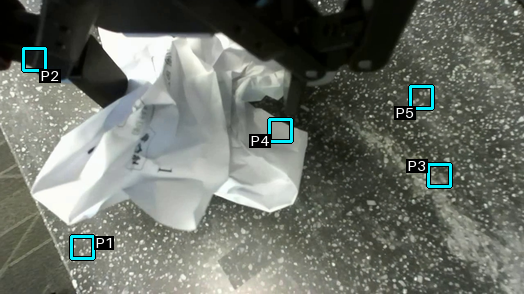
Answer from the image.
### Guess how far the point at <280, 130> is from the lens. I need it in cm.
17.6 cm.

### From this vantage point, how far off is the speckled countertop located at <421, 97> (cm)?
20.3 cm.

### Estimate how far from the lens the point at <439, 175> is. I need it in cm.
18.9 cm.

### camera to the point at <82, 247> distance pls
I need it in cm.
17.9 cm.

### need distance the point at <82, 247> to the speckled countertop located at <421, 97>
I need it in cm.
23.6 cm.

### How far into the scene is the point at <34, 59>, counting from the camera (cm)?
10.8 cm.

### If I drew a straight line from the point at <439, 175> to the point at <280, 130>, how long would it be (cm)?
10.6 cm.

